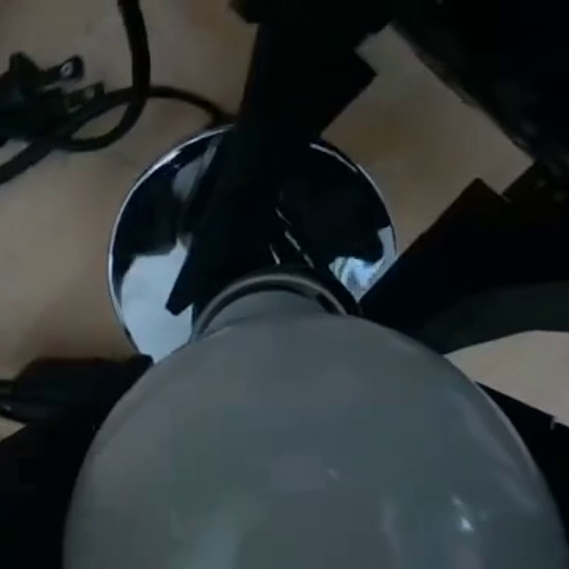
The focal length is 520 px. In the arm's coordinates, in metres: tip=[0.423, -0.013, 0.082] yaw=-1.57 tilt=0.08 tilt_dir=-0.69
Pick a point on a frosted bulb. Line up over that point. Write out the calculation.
Frosted bulb: at (301, 427)
Going straight down, the gripper lands at: (245, 277)
Error right in the picture: about -0.005 m (measured parallel to the ground, though from here the point appears right of the landing spot)
Error up in the picture: about 0.020 m (measured parallel to the ground, though from here the point appears below the landing spot)
Picture right, in the arm's axes = (cos(yaw), sin(yaw)) = (cos(-1.57), sin(-1.57)) = (0.001, -1.000)
Picture up, in the arm's axes = (-sin(yaw), cos(yaw)) = (1.000, 0.001)
Move = error right * picture right + error up * picture up = -0.005 * (0.001, -1.000) + 0.020 * (1.000, 0.001) = (0.020, 0.005) m
Target = tip + move = (0.423, -0.013) + (0.020, 0.005) = (0.443, -0.008) m
Distance to move = sqrt(0.020^2 + 0.005^2) = 0.021 m
Lined up already (within 0.02 m)? 0.021 >= 0.02, so no
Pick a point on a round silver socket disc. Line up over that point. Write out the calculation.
Round silver socket disc: at (150, 237)
Going straight down, the gripper lands at: (245, 277)
Error right in the picture: about -0.032 m
Error up in the picture: about 0.015 m
Picture right, in the arm's axes = (cos(yaw), sin(yaw)) = (cos(-1.57), sin(-1.57)) = (0.001, -1.000)
Picture up, in the arm's axes = (-sin(yaw), cos(yaw)) = (1.000, 0.001)
Move = error right * picture right + error up * picture up = -0.032 * (0.001, -1.000) + 0.015 * (1.000, 0.001) = (0.015, 0.032) m
Target = tip + move = (0.423, -0.013) + (0.015, 0.032) = (0.438, 0.019) m
Distance to move = sqrt(0.015^2 + 0.032^2) = 0.035 m
Lined up already (within 0.02 m)? 0.035 >= 0.02, so no
